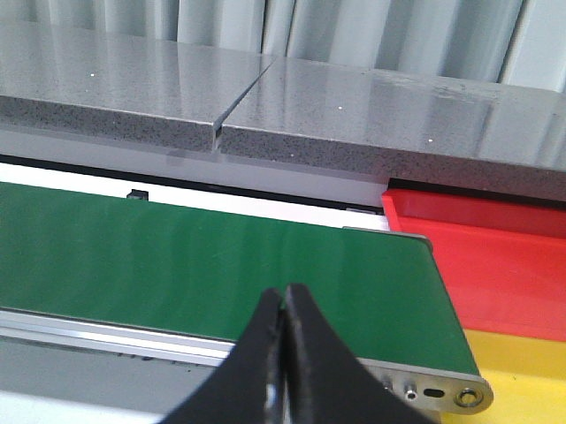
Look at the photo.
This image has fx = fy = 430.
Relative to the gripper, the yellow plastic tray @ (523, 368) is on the right.
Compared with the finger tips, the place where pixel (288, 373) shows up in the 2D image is lower.
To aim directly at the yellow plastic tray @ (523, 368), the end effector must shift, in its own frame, down.
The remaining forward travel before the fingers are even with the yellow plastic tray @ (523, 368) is 0.178 m.
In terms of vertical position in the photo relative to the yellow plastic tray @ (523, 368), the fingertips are further up.
